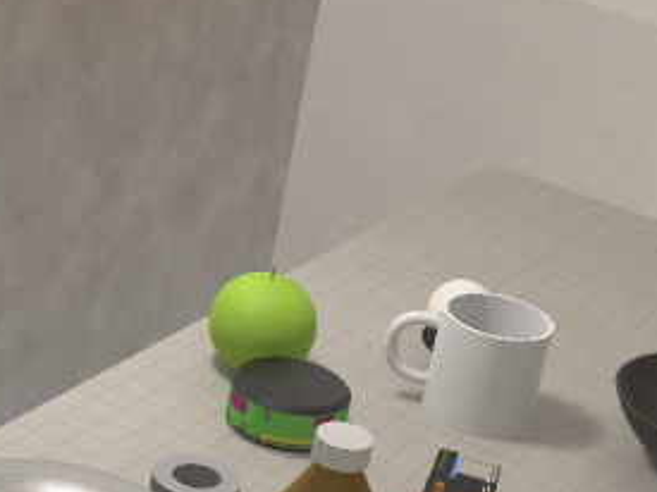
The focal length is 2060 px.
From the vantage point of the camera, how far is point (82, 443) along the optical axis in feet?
4.507

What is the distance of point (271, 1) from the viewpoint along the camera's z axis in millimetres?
2037

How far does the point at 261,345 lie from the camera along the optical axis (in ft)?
4.848

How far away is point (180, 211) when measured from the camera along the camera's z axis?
201.3cm

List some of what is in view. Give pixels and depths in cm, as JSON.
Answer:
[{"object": "can", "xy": [285, 402], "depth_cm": 140.4}]

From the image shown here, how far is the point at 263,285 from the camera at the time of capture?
1.491 metres

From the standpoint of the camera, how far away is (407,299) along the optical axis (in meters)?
1.704
